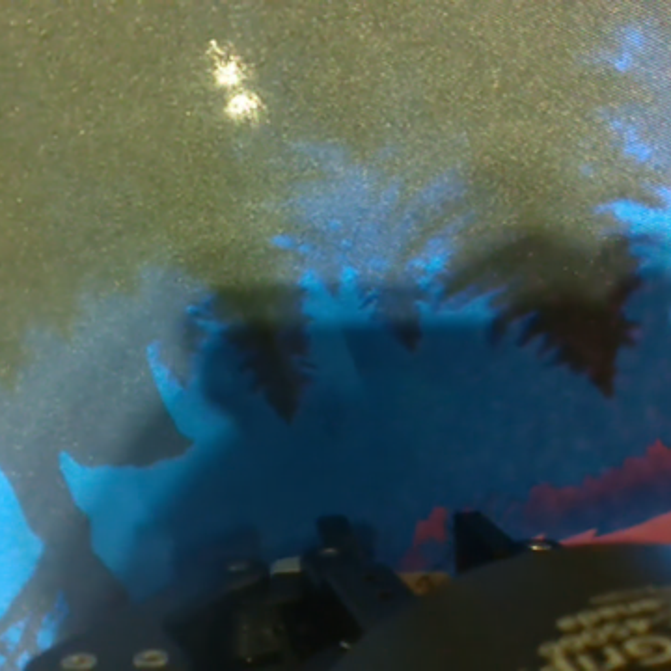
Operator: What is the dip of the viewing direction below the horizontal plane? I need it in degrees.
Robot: 78°
